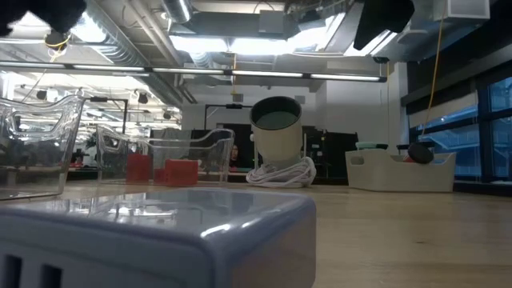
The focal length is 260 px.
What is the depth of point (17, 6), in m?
0.241
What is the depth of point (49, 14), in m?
0.300
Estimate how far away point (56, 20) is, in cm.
30.8
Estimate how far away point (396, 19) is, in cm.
33.1
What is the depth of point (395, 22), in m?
0.331
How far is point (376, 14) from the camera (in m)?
0.337
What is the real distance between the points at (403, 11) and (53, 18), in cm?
44.3
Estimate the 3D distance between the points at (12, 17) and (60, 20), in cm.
6.4
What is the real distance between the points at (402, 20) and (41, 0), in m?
0.422
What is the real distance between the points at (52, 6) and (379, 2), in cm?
34.7
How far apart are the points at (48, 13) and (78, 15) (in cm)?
3.2
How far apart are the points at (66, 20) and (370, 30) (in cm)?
36.6
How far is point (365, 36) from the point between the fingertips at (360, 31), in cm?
3.9
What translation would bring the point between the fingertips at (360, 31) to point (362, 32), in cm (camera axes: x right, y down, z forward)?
1.7, -1.4, 3.4
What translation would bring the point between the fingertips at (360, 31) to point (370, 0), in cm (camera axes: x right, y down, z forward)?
-0.6, -1.4, -3.9
